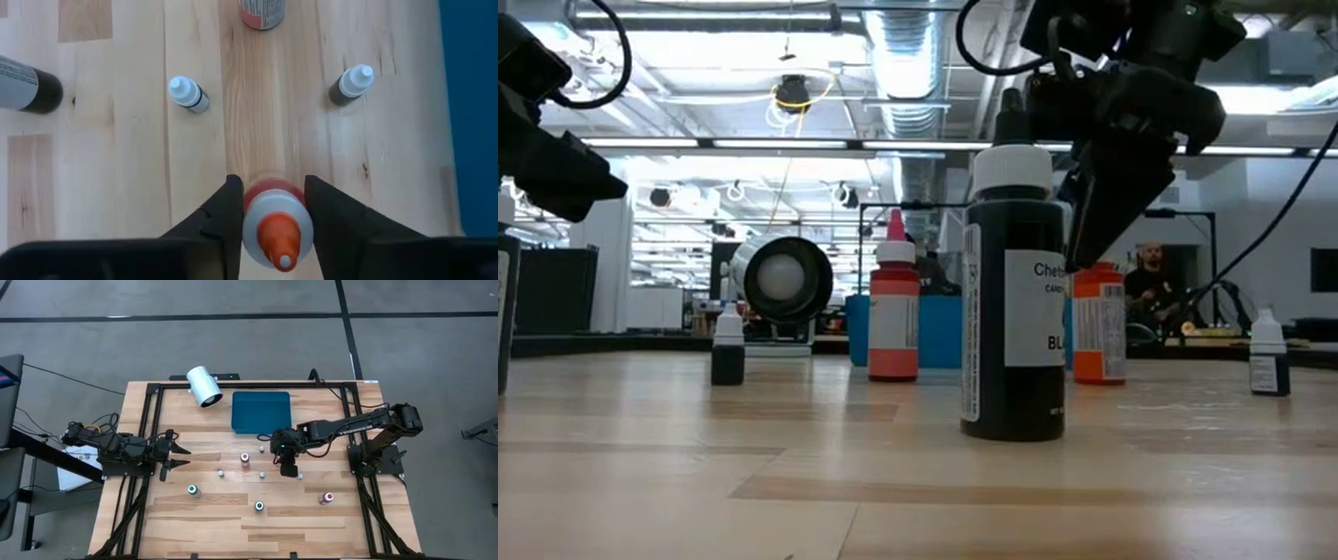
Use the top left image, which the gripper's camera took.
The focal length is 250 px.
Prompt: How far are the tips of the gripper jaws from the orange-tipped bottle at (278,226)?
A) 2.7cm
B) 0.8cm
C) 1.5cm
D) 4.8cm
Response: A) 2.7cm

